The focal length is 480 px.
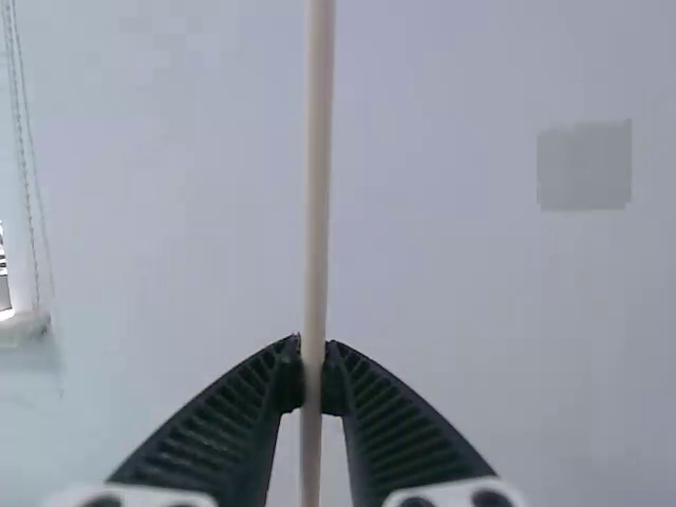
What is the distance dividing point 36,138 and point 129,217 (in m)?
0.14

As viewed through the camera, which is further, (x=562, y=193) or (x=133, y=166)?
(x=133, y=166)

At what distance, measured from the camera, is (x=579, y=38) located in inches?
14.14

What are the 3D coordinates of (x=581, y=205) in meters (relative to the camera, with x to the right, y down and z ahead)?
(0.194, -0.033, 0.376)

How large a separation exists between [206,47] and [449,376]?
374 mm

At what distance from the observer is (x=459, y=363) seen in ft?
1.37

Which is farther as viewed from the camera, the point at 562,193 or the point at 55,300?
the point at 55,300

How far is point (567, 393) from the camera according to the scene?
0.40 m

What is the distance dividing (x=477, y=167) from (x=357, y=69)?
13.2 cm

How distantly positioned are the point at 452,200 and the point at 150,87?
1.023ft

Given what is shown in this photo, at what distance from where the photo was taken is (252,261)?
0.47 m

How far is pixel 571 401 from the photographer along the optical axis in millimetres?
395

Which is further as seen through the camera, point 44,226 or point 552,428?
point 44,226

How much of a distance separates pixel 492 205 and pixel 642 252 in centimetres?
11.4

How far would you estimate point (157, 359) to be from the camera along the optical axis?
52.8 cm

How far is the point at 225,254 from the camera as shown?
18.73 inches

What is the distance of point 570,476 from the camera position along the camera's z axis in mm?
406

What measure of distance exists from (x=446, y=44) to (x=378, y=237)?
16.6cm

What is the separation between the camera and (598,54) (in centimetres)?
35.7

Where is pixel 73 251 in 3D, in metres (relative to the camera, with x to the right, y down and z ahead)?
(-0.292, 0.004, 0.544)

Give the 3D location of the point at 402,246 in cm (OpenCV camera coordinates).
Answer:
(6.1, -0.1, 41.6)
